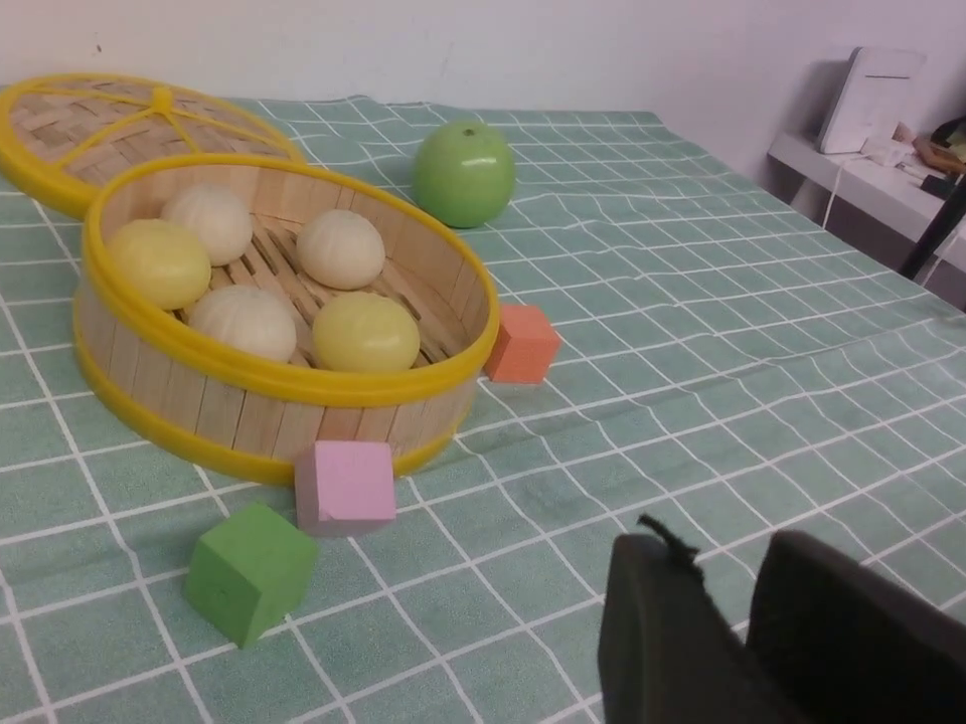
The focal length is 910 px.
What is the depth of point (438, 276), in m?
0.533
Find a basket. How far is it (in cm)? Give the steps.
Pixel: (231, 408)
Edge pixels: (82, 277), (479, 370)
Size in the image = √((479 - 82)² + (370 - 277)²) = 408 px
Actual size ≈ 18.8 cm
Distance = focal length × actual size / size in the image = 910 × 18.8 / 408 = 41.9 cm
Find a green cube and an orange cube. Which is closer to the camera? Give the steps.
Green cube: pixel (254, 554), depth ≈ 33.0 cm
Orange cube: pixel (526, 345), depth ≈ 53.3 cm
Compare the depths: 33.0 < 53.3
Closer: green cube
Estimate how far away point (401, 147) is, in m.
0.815
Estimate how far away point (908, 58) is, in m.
1.467
